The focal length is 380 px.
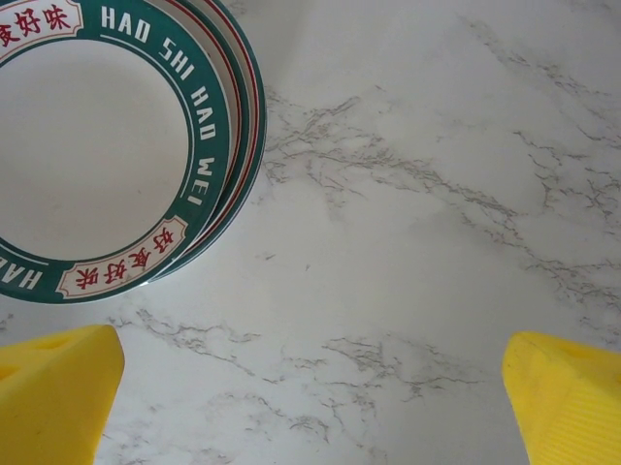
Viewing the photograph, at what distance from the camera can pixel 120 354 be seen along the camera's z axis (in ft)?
0.32

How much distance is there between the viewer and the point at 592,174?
0.796 feet

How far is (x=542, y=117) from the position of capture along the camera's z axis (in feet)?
0.80

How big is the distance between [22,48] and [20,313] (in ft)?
0.54

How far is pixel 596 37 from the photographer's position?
24.7 cm

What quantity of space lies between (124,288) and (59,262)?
45 mm

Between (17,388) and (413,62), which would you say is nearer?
(17,388)

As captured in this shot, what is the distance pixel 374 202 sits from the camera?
24.4 cm

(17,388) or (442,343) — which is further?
(442,343)

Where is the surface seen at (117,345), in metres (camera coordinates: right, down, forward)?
(-0.049, 0.029, 0.096)

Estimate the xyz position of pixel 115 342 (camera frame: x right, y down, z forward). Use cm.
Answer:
(-4.8, 2.8, 9.4)

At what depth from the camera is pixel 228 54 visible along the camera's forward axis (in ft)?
0.71

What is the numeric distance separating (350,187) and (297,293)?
2.98 inches

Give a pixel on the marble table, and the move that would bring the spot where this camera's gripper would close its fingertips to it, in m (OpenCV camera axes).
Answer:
(408, 194), offset (0.062, -0.053, 0.149)

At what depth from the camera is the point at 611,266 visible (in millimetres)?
240

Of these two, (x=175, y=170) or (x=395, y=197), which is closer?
(x=175, y=170)

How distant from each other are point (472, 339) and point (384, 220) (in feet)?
0.31

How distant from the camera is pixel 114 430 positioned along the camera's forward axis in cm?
23.9
